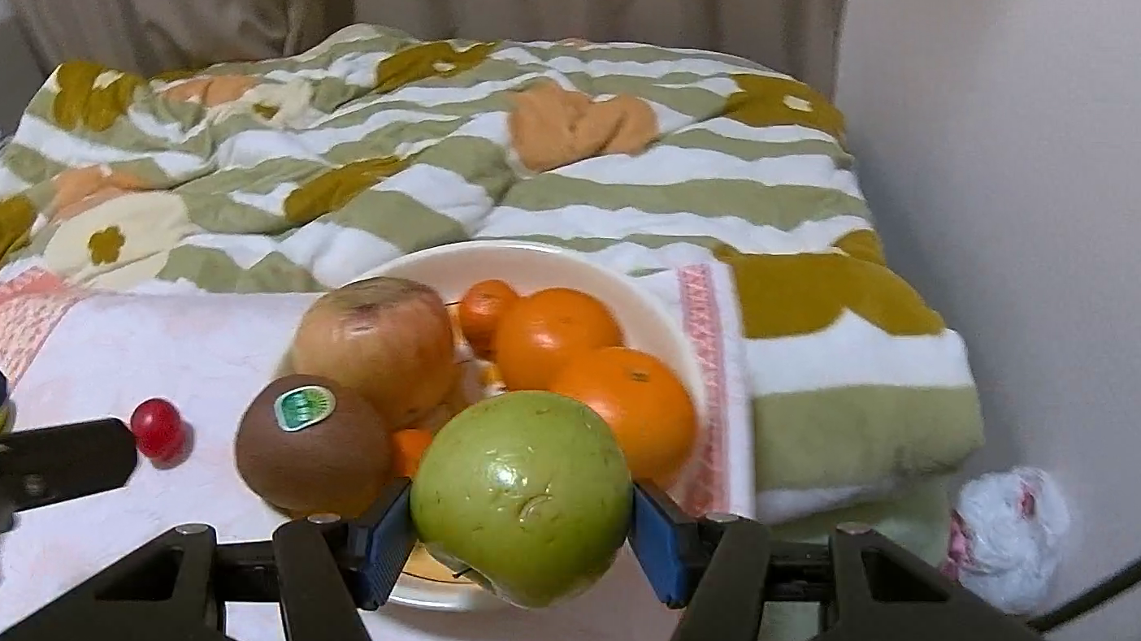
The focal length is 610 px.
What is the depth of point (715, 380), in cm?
28.6
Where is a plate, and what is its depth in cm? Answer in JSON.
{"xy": [530, 266], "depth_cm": 31.8}
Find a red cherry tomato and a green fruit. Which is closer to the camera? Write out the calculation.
Red cherry tomato: at (154, 423), depth ~ 26.9 cm
Green fruit: at (520, 493), depth ~ 11.6 cm
Depths: 11.6 < 26.9
Answer: green fruit
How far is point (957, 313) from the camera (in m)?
0.674
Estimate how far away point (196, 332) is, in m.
0.346
